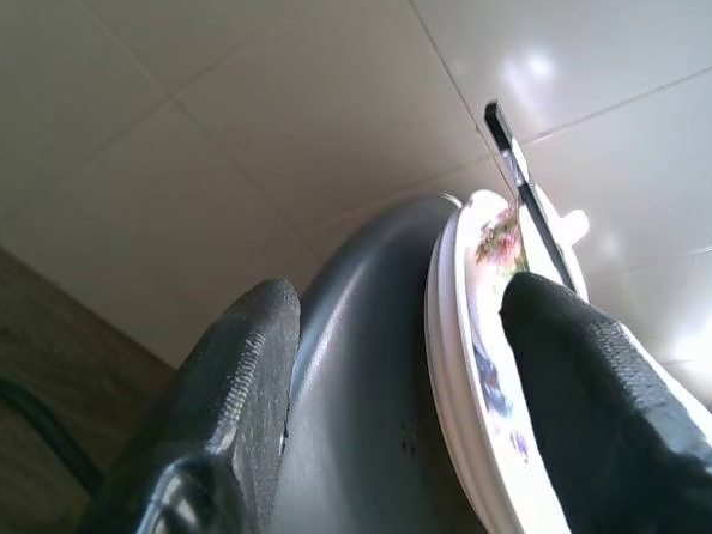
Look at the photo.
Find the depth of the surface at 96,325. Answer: 80.2 centimeters
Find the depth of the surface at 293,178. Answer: 51.6 centimeters
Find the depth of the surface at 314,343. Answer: 17.8 centimeters
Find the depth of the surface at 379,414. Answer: 18.7 centimeters
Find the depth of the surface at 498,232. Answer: 27.8 centimeters
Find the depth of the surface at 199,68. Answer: 44.1 centimeters
